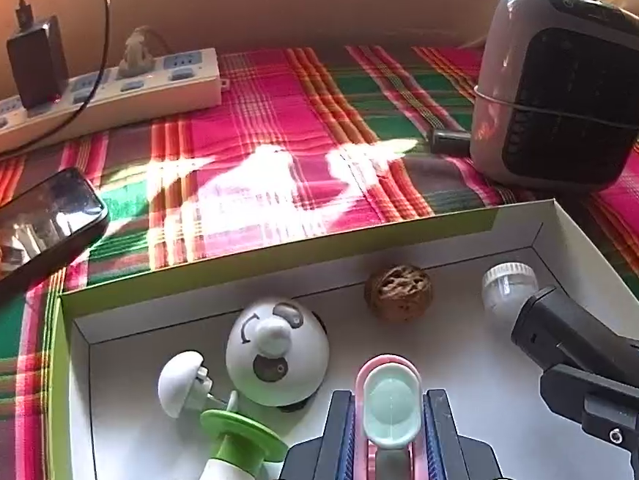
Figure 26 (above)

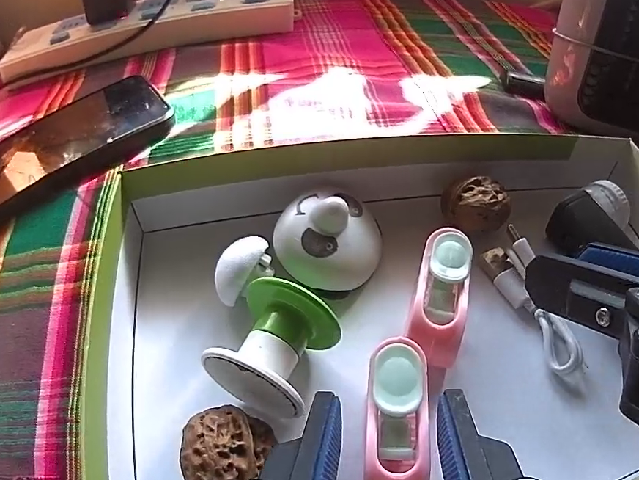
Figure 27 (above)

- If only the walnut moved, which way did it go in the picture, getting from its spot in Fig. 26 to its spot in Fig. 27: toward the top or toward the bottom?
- Toward the top
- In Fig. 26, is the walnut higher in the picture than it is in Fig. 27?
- No
